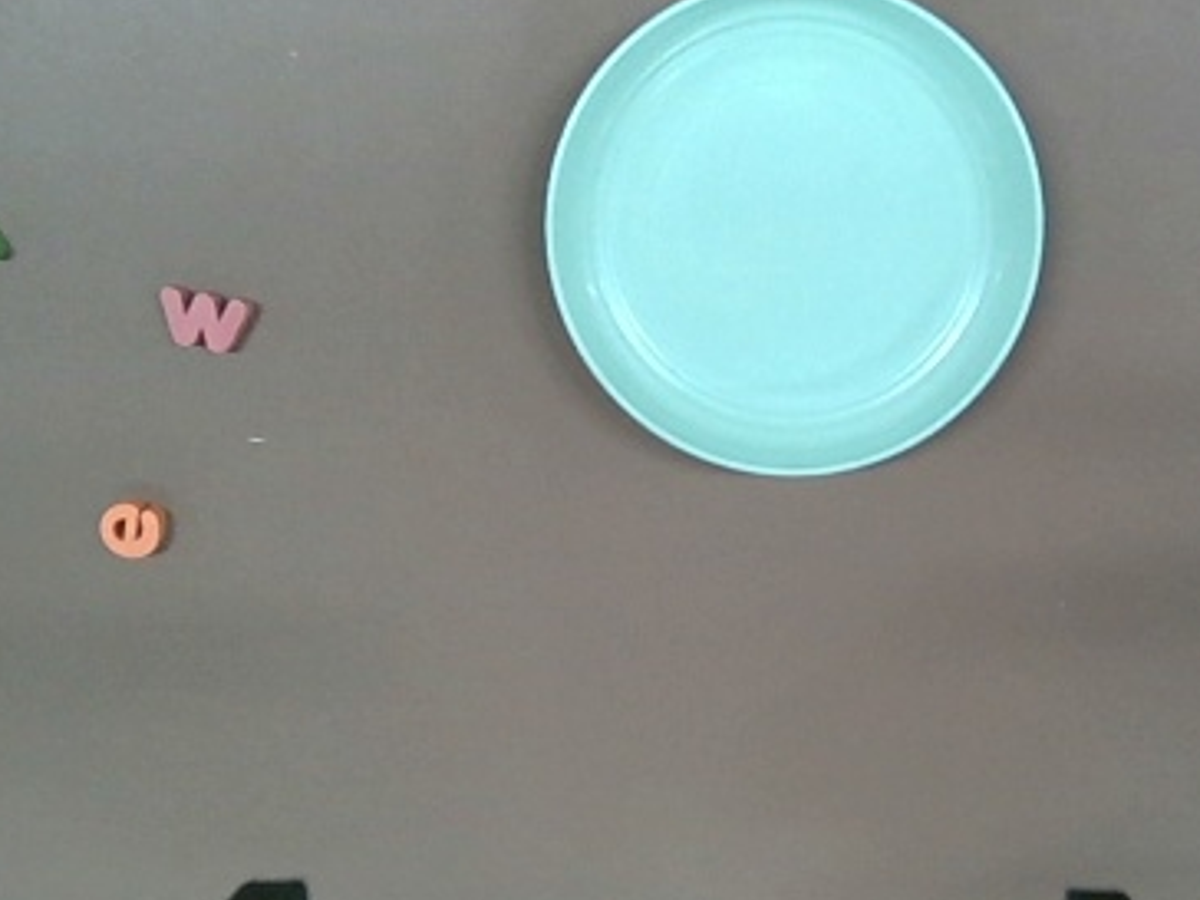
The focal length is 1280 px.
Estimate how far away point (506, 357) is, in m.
0.55
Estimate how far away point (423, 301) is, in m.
0.54
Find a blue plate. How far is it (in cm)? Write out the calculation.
Position in the image: (792, 192)
Edges: (545, 224), (1040, 224)
Apparent size = 1040 - 545 = 495 px
Physical size ≈ 19.7 cm
Distance from the camera = focal length · physical size / apparent size = 1280 · 19.7 / 495 = 50.9 cm
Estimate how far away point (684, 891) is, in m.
0.61
